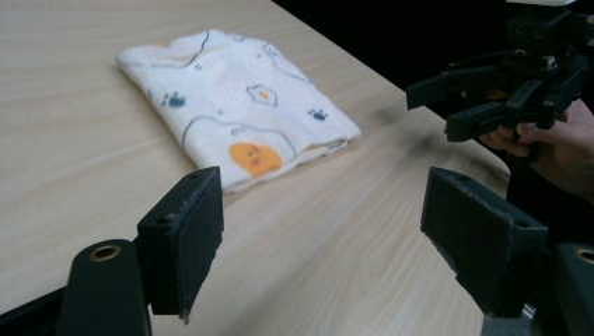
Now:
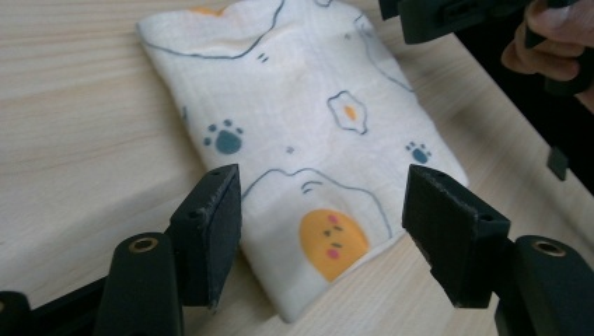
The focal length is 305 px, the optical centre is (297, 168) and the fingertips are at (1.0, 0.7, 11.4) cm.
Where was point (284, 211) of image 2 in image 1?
[218, 140]
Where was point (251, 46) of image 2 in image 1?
[190, 61]
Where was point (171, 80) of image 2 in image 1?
[139, 79]
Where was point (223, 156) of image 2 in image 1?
[174, 109]
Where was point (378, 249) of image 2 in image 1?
[290, 165]
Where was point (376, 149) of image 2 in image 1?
[284, 113]
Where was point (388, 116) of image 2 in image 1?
[293, 96]
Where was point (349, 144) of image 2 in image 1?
[264, 110]
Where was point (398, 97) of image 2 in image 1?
[300, 86]
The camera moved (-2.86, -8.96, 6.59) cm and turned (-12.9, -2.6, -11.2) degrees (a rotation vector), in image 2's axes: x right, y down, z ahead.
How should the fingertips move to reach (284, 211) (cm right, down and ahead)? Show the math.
In image 1: (218, 140)
Lens distortion: small
With the camera's turn undone = (218, 140) rotated by (12.9, 2.6, 11.2) degrees = (243, 55)
Parallax in y = 55 − 211 = -156 px
Pixels from centre = 55 − 168 = -113 px
Depth = (focal length × move down − pixels from centre × move ahead) ÷ parallax = (305 × (-8.96) − (-113) × 6.59) ÷ (-156) = (-2732.8 − (-744.67)) ÷ (-156) = -1988.13 ÷ (-156) = 12.7 cm
Right of the camera = (x − centre x) × depth ÷ focal length = (284 − 297) × 12.7 ÷ 305 = -0.5 cm
Down from the camera = (y − centre y) × depth ÷ focal length = (211 − 168) × 12.7 ÷ 305 = 1.8 cm
Offset = (right, down, depth) − fingertips = (-0.5, 1.8, 12.7) − (1.0, 0.7, 11.4) = (-1.5, 1.1, 1.3) cm
Between the fingers? maybe
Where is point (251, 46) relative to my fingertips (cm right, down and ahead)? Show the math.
In image 1: (190, 61)
Lens distortion: small
With the camera's turn undone = (190, 61) rotated by (12.9, 2.6, 11.2) degrees = (226, -42)
Parallax in y = -42 − 46 = -88 px
Pixels from centre = -42 − 168 = -210 px
Depth = (focal length × move down − pixels from centre × move ahead) ÷ parallax = (305 × (-8.96) − (-210) × 6.59) ÷ (-88) = (-2732.8 − (-1383.9)) ÷ (-88) = -1348.9 ÷ (-88) = 15.3 cm
Right of the camera = (x − centre x) × depth ÷ focal length = (251 − 297) × 15.3 ÷ 305 = -2.3 cm
Down from the camera = (y − centre y) × depth ÷ focal length = (46 − 168) × 15.3 ÷ 305 = -6.1 cm
Offset = (right, down, depth) − fingertips = (-2.3, -6.1, 15.3) − (1.0, 0.7, 11.4) = (-3.3, -6.8, 3.9) cm
Between the fingers? no
